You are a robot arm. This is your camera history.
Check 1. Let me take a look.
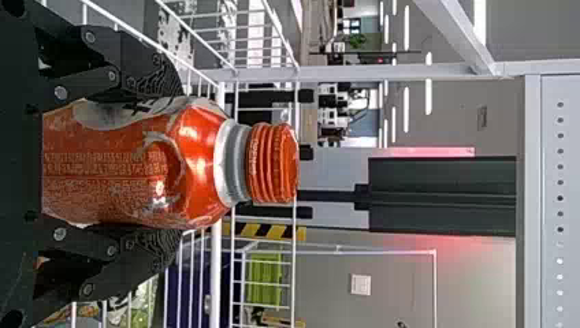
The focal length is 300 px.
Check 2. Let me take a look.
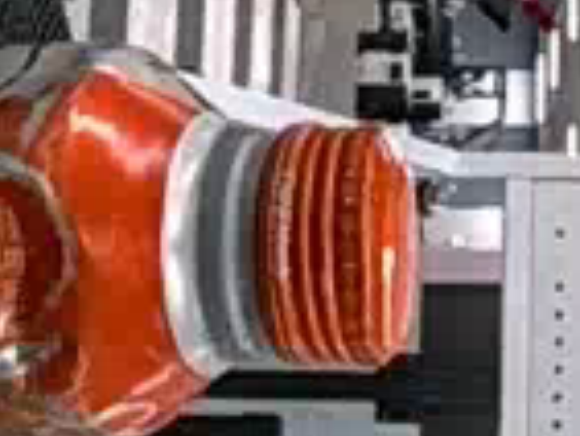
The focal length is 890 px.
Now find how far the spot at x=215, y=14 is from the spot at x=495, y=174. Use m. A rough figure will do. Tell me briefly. Approximately 4.21 m.
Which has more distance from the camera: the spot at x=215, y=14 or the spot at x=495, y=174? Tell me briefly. Farther: the spot at x=215, y=14
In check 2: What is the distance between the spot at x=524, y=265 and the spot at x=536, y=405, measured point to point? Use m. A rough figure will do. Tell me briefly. Roughly 0.08 m.
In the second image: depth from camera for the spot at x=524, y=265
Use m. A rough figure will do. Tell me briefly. Somewhere near 0.51 m.
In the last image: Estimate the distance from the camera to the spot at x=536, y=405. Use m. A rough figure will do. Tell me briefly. About 0.50 m.
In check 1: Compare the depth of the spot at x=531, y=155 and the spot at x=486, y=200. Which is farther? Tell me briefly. Looks like the spot at x=486, y=200.
